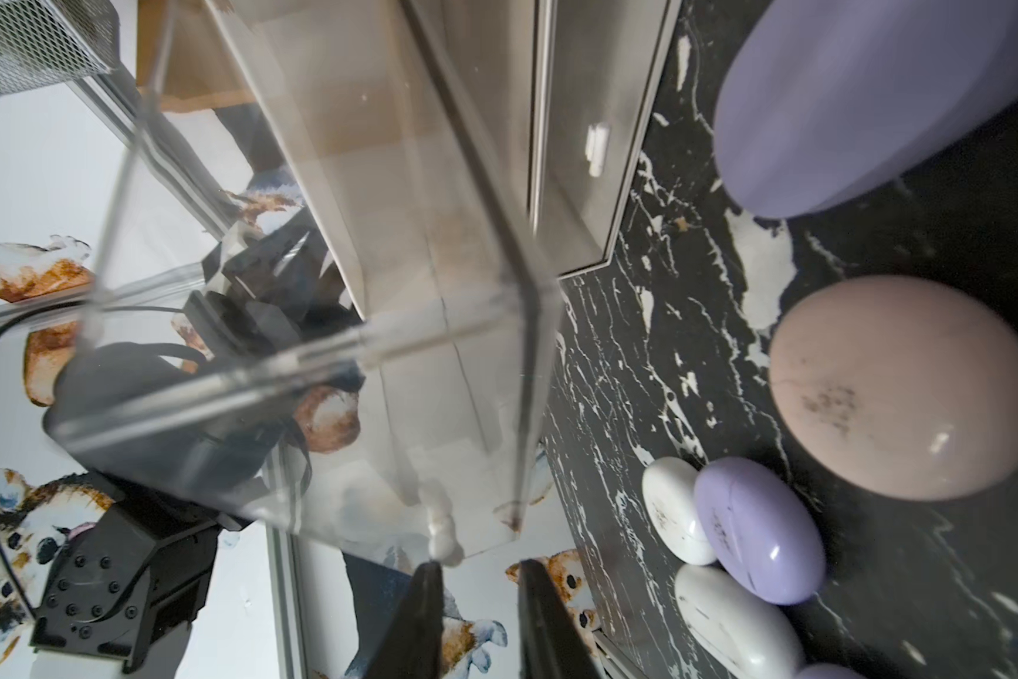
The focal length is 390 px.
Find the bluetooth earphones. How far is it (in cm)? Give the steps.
Pixel: (905, 389)
Edge pixels: (902, 499), (913, 278)
Span in pixels = √((913 − 902)² + (499 − 278)²) = 221 px
Actual span ≈ 4.6 cm
Distance from the camera = focal length × actual span ÷ span in pixels = 390 × 4.6 ÷ 221 = 8.1 cm
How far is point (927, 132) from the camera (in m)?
0.067
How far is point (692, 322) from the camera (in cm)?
17.9
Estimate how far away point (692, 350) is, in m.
0.184
